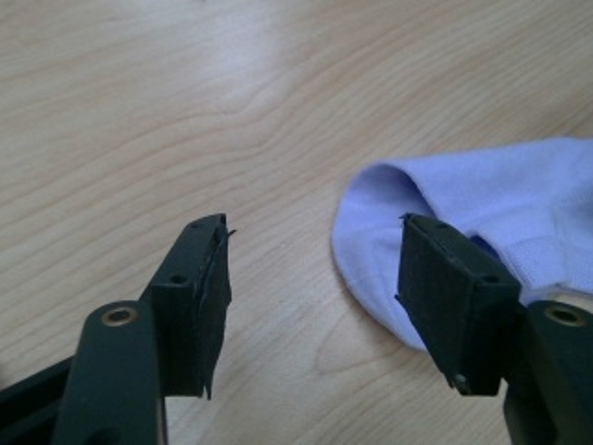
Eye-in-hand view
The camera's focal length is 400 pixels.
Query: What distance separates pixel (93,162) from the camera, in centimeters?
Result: 17.2 cm.
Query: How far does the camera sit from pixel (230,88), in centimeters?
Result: Estimated at 20.3 cm.
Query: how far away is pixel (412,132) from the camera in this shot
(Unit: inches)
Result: I'd say 7.7 in.
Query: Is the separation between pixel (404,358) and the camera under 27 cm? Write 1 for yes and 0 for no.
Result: 1
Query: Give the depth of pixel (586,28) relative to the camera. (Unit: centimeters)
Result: Its depth is about 25.1 cm.
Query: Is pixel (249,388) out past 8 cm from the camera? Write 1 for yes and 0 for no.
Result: 1
